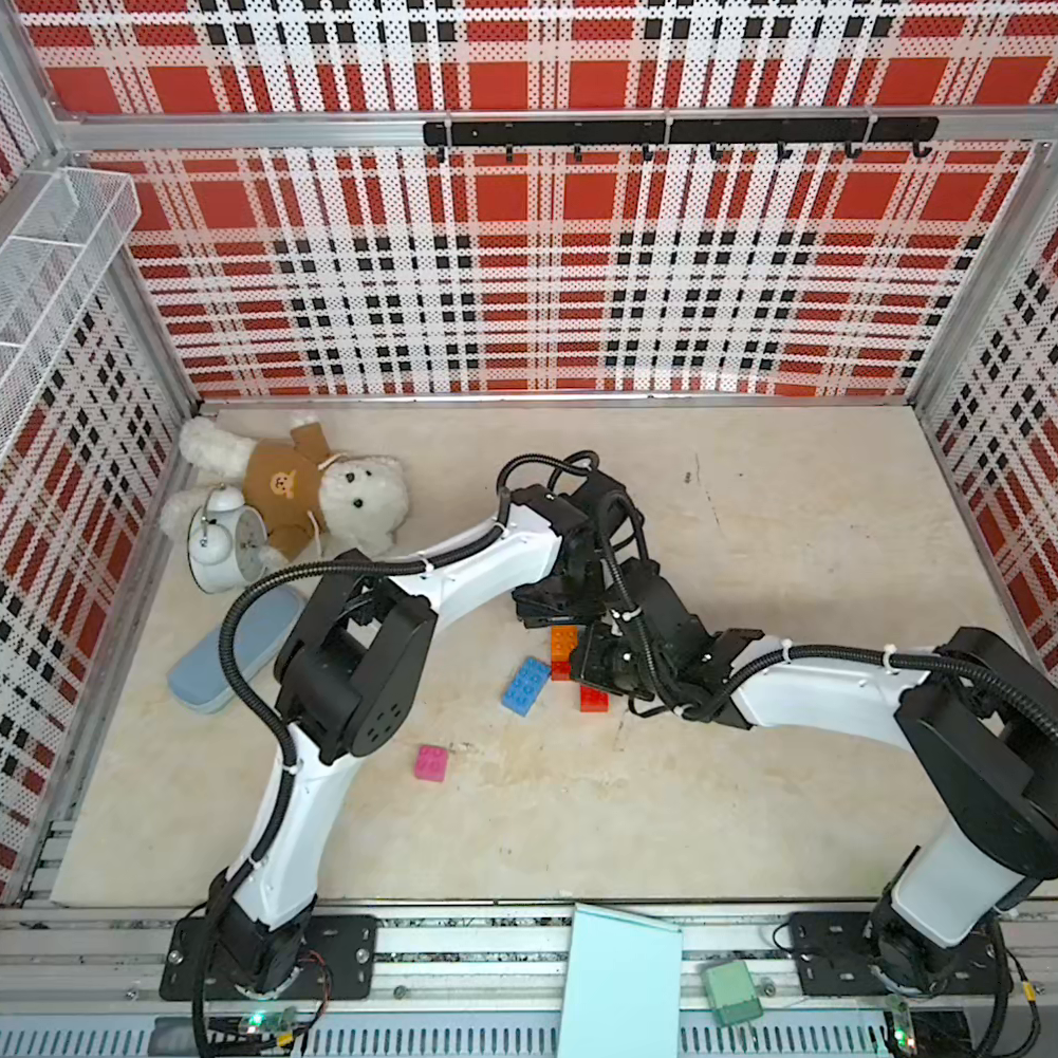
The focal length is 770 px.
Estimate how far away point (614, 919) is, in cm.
73.8
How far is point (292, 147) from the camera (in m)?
0.948
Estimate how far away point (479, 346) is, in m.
1.222
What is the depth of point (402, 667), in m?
0.535
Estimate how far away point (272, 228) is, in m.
1.038
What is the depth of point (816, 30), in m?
0.846
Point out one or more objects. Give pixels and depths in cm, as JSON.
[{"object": "pink small lego brick", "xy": [430, 760], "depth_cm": 86.2}, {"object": "white teddy bear brown shirt", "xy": [311, 500], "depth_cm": 102.7}, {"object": "white alarm clock", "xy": [226, 546], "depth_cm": 92.7}]
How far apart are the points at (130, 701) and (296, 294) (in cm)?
58.8
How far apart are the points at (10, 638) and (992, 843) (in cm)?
93.4
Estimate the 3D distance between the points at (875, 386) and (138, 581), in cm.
115.0
